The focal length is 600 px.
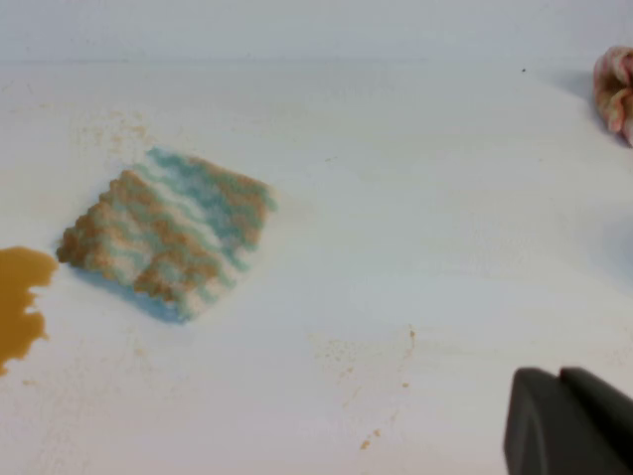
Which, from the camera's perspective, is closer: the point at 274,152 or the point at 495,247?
the point at 495,247

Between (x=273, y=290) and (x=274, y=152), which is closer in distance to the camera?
(x=273, y=290)

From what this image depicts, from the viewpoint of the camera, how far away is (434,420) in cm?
27.9

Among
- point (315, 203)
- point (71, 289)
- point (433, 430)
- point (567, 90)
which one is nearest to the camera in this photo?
point (433, 430)

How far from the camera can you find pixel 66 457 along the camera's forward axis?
0.846 ft

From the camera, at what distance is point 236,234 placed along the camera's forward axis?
0.356 meters

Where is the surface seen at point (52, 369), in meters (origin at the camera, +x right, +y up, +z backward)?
(-0.127, -0.064, -0.290)

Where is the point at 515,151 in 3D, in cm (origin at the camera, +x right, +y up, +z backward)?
(14.5, 6.3, -44.3)

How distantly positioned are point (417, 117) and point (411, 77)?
65mm

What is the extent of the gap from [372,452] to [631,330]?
16.1cm

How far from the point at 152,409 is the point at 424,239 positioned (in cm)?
18.6

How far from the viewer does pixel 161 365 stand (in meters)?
0.294

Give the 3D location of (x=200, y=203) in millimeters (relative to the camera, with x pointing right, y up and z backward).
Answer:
(-72, 21, -371)

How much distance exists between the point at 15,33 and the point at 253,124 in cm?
21.8

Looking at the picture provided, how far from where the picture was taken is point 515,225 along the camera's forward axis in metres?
0.382

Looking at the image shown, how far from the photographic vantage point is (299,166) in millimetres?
418

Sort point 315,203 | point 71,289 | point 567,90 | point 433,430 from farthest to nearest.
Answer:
1. point 567,90
2. point 315,203
3. point 71,289
4. point 433,430

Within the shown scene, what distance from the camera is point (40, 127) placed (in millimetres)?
438

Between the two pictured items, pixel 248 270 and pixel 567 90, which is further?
pixel 567 90

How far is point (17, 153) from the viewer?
0.415 meters

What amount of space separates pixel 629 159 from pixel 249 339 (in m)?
0.313

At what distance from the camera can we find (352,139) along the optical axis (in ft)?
1.462

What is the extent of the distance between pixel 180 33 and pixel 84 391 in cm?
33.2
